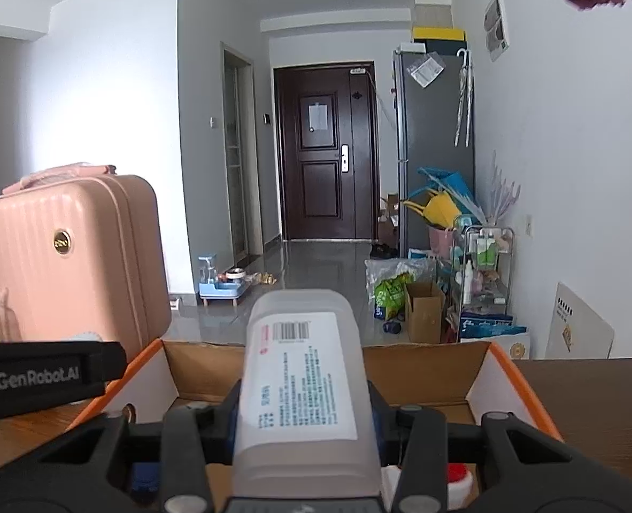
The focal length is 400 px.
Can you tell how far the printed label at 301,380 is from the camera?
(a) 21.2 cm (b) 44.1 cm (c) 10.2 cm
c
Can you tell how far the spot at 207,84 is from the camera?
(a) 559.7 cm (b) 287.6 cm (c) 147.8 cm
b
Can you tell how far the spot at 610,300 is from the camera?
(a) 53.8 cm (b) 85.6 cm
b
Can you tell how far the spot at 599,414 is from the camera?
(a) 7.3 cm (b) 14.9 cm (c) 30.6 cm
c
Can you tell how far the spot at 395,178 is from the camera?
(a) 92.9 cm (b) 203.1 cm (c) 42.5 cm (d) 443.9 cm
d
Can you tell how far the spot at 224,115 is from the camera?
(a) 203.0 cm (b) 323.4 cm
b
